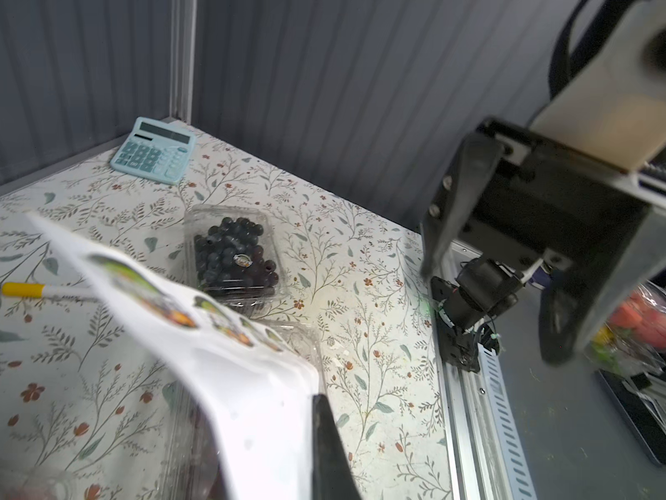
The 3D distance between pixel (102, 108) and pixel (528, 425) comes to 93 centimeters.
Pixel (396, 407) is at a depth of 40 centimeters.
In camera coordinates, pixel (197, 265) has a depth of 36 centimeters.
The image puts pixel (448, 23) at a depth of 57 centimeters.
